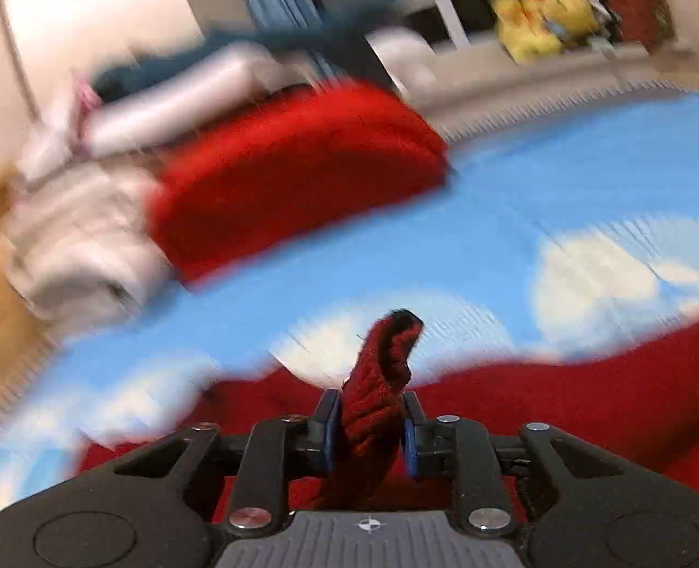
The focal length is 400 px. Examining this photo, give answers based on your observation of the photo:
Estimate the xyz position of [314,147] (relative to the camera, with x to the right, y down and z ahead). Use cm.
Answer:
(-6.0, -23.0, 66.0)

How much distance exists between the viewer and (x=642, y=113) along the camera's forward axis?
70.1 cm

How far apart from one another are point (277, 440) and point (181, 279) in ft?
2.717

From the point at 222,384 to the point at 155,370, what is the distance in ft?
0.849

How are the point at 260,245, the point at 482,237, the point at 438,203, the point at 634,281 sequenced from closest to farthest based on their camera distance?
the point at 634,281, the point at 482,237, the point at 438,203, the point at 260,245

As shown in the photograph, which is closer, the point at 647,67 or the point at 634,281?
the point at 634,281

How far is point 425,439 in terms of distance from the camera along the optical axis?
0.096 m

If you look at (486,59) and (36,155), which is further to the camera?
(486,59)

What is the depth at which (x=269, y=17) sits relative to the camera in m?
1.499

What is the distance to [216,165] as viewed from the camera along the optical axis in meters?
0.686

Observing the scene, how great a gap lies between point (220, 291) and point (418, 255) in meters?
0.422

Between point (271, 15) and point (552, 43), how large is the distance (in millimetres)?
1178

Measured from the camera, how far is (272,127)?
682mm

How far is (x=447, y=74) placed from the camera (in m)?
1.141

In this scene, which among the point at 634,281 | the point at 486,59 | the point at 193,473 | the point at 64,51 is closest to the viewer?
the point at 193,473

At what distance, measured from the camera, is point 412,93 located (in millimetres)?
1118

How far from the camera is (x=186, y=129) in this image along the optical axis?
788 mm

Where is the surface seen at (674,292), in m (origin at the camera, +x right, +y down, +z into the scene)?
(0.272, 0.003, 0.262)

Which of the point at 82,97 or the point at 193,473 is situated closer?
the point at 193,473

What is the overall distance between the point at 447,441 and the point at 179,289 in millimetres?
882

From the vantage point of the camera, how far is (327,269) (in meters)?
0.630

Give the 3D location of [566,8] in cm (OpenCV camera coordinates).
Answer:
(66.7, -88.9, 93.2)

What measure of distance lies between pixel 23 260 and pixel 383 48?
1.250 metres
